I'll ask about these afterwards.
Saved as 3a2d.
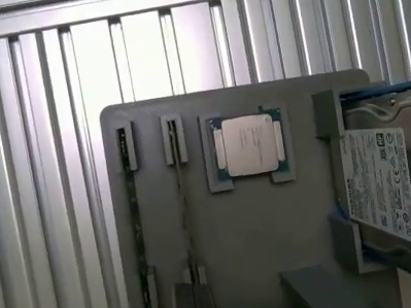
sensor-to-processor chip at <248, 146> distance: 11.8 inches
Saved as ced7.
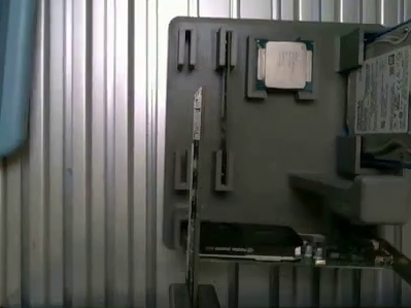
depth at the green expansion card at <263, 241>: 12.6 inches
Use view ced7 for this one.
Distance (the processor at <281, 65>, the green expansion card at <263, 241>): 6.3 inches
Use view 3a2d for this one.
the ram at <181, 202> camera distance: 12.1 inches
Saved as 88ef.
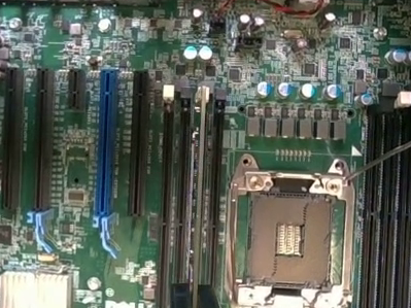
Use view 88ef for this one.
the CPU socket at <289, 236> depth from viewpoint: 10.2 inches
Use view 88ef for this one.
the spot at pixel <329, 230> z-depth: 10.3 inches
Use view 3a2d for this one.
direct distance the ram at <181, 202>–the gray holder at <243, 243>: 2.2 inches
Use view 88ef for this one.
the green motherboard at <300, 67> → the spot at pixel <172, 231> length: 5.1 inches
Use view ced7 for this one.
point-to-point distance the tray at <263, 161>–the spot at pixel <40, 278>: 9.4 inches
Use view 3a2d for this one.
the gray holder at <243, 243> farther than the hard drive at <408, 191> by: 3.5 inches
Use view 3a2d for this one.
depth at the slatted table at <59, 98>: 11.9 inches
